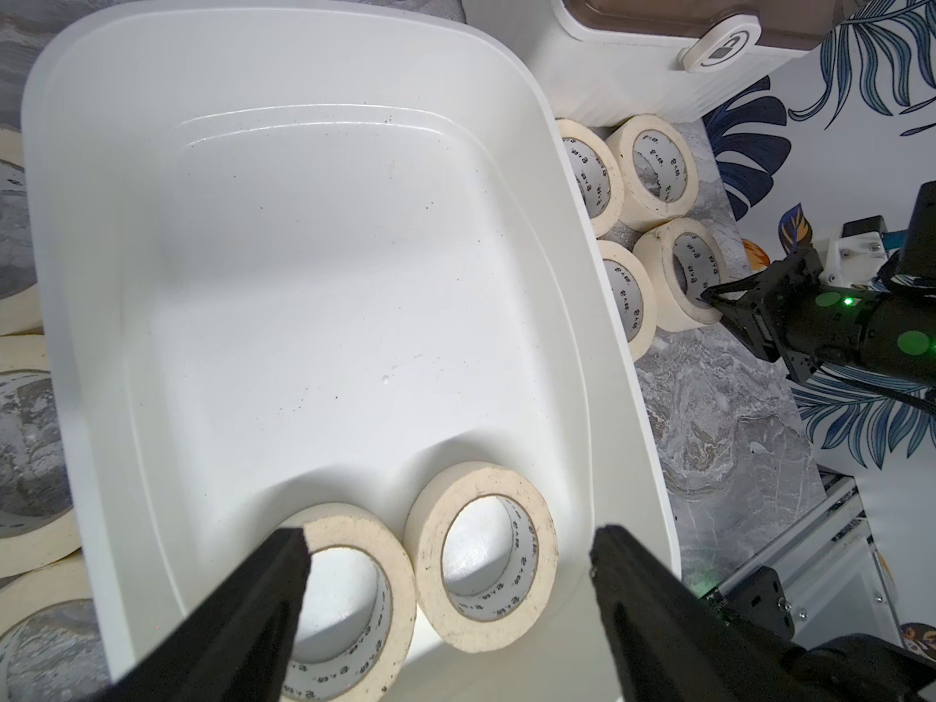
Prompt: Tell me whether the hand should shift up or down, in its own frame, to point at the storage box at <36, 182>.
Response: up

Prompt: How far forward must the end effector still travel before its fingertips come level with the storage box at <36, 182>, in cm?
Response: 13 centimetres

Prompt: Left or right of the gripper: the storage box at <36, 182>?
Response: left

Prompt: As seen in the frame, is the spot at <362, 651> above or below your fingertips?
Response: below

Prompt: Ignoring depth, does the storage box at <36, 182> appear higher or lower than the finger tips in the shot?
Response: higher

